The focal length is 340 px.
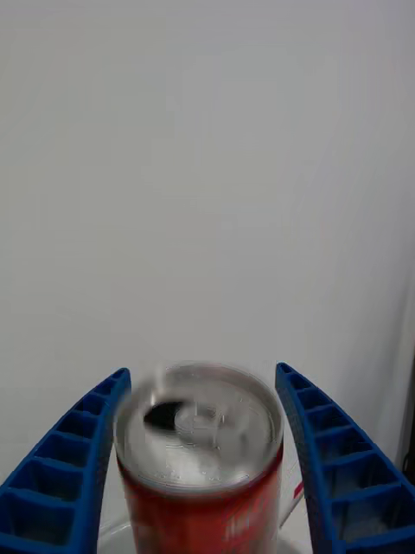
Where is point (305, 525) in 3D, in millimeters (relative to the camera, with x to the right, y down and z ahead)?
(151, 376, 512)

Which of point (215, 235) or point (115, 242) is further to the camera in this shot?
point (215, 235)

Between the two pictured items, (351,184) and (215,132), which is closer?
(215,132)

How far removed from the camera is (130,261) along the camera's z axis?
0.241 m

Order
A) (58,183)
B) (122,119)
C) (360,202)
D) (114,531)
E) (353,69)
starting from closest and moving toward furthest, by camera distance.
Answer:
(58,183)
(122,119)
(114,531)
(353,69)
(360,202)

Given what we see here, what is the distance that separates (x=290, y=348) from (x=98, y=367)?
27.1 cm

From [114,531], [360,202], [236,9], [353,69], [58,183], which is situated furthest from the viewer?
[360,202]

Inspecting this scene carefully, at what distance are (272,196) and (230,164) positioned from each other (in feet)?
0.237

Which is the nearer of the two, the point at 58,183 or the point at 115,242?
the point at 58,183

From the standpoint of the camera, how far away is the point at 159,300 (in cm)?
26.5

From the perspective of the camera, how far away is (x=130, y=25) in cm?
22.1

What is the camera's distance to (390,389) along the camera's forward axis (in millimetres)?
765

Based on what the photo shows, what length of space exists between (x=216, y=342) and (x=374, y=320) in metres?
0.446

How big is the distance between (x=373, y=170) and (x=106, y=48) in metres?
0.461

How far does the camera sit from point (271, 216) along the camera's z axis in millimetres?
359

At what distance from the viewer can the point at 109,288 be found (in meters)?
0.231

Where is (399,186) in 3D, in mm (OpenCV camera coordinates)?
(361, -173, 632)

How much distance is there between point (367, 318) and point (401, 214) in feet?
0.744

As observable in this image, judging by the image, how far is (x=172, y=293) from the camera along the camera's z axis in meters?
0.274

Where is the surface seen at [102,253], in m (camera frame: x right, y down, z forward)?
(-0.069, -0.017, 0.224)

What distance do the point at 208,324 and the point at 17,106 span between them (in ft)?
0.700

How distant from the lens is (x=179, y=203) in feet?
0.879

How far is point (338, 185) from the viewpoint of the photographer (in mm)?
457
